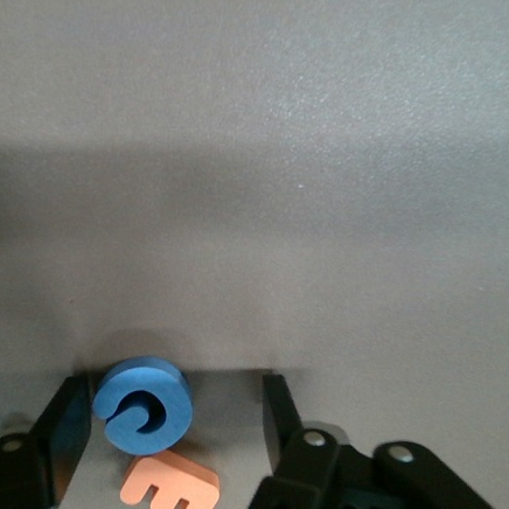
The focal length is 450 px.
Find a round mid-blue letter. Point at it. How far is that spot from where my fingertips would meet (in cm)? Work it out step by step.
Where the fingertips would meet: pixel (175, 395), depth ~ 16.4 cm
Round mid-blue letter: pixel (143, 403), depth ~ 14.8 cm
Ahead = object depth - fingertip depth = 14.8 - 16.4 = -1.6 cm
Right of the fingertips ~ -0.9 cm
Down from the fingertips ~ -0.3 cm
Distance = sqrt(ahead**2 + right**2 + down**2) = sqrt((-1.6)**2 + (-0.9)**2 + (-0.3)**2) = 1.9 cm
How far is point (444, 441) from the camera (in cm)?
16.0
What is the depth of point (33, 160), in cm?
13.9
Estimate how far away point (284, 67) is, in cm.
13.6
